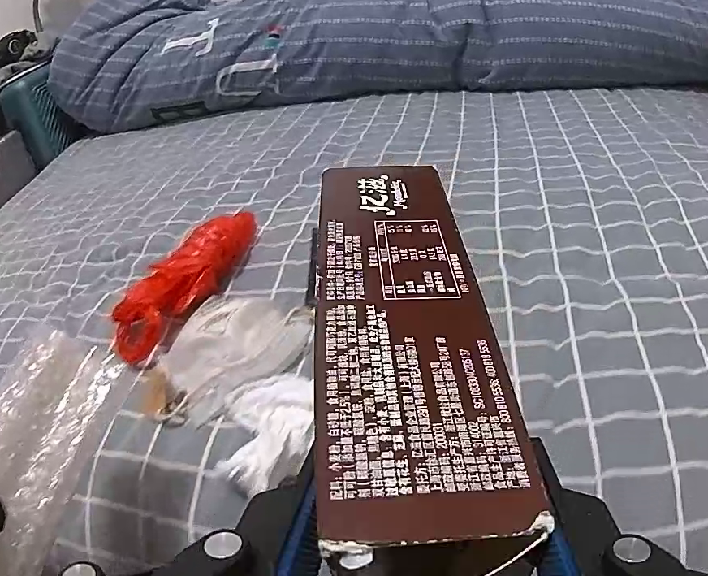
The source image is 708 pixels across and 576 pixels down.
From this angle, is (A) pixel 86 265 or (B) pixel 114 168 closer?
(A) pixel 86 265

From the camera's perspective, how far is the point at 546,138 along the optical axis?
2.094 feet

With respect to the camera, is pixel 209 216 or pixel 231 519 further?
pixel 209 216

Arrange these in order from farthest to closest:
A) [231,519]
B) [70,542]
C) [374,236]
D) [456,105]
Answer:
[456,105]
[70,542]
[231,519]
[374,236]

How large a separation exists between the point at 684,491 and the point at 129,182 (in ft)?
2.877

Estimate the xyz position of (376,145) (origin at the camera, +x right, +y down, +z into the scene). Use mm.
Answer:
(28, -201, 691)

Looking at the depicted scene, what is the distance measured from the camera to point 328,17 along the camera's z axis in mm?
842

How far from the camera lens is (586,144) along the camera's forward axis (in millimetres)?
599

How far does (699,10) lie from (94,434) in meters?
1.095

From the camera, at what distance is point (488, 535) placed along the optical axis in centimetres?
7.6

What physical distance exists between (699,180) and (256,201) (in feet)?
1.726

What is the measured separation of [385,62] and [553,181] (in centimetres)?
47.7

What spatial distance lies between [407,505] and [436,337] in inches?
1.73

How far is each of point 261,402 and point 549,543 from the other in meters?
0.252

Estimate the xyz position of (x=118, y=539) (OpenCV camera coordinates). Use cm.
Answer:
(-16.6, 16.2, 28.0)

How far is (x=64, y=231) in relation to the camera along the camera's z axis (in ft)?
2.253

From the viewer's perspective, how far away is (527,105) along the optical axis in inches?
30.39

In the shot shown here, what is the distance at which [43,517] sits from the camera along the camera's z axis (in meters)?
0.187

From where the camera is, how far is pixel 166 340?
0.395 m

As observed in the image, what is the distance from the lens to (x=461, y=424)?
0.095 m

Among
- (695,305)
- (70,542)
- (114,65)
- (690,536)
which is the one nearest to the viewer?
(690,536)

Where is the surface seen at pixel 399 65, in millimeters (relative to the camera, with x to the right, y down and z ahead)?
(70, -408, 851)
